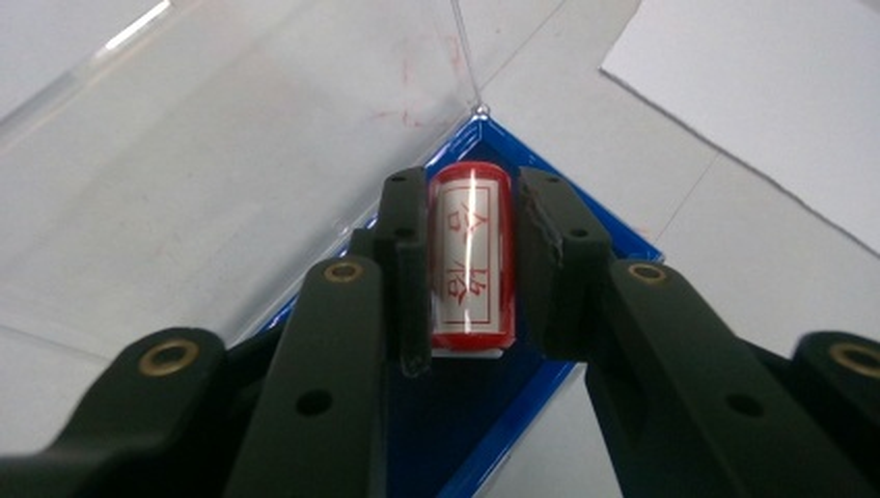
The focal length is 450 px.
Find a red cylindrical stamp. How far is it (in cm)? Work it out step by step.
Pixel: (472, 210)
Endpoints: (470, 162), (474, 349)
Apparent size = √((474 - 470)² + (349 - 162)²) = 187 px
True size ≈ 4.5 cm
Distance = focal length × true size / apparent size = 450 × 4.5 / 187 = 10.8 cm
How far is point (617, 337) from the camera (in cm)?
7.5
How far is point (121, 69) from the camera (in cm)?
18.4
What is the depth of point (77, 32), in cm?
18.7
